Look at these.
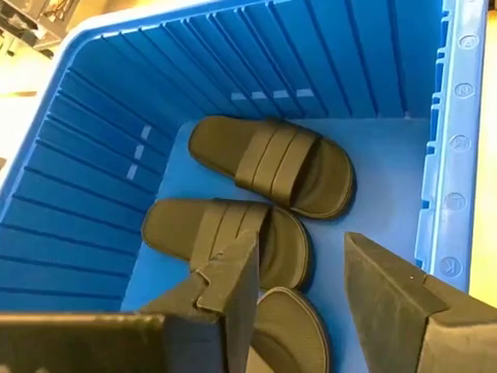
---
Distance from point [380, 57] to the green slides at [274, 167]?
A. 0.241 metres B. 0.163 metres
B
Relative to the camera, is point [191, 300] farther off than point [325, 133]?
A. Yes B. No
B
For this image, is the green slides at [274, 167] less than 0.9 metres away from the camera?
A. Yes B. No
A
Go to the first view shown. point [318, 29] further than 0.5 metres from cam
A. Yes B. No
B
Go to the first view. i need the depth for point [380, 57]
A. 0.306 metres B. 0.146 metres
A
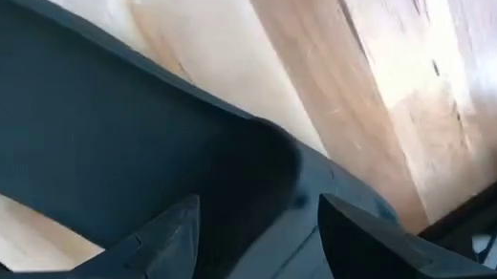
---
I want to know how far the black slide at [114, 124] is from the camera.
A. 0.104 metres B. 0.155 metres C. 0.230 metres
B
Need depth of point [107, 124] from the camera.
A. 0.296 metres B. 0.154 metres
B
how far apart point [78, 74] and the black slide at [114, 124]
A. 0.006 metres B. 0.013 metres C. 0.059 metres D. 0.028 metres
D
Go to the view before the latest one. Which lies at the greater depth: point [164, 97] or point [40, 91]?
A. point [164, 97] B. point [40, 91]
A
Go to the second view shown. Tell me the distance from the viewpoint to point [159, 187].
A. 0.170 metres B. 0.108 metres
A
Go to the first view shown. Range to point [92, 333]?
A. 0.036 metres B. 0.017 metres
A
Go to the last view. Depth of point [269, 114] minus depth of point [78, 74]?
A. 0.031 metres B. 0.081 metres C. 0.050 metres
A
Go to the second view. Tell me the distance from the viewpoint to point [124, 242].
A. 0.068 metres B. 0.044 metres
A
